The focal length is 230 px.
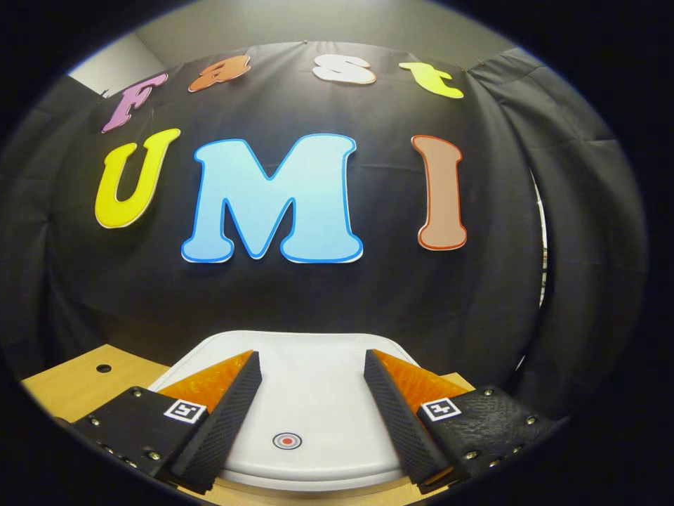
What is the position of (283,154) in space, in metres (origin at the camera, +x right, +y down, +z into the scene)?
(-0.098, -0.220, 0.391)

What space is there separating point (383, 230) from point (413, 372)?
33.5 centimetres

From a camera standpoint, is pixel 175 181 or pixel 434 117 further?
pixel 434 117

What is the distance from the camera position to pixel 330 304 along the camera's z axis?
1.361ft

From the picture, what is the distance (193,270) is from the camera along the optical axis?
1.236ft

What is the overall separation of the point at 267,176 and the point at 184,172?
0.201 meters

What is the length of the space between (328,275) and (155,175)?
0.470 meters

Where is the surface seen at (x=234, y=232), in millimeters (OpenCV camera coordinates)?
(-184, -44, 371)

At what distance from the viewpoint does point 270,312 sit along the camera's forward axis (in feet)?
1.312

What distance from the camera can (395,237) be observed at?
1.399 ft

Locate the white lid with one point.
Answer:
[309,393]

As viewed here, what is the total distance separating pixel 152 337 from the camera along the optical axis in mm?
380

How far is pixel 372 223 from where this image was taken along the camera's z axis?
0.412m

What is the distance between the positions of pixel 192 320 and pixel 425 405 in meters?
0.477

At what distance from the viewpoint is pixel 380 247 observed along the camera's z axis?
0.420m

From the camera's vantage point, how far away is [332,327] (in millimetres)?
420

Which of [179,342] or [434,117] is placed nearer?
[179,342]
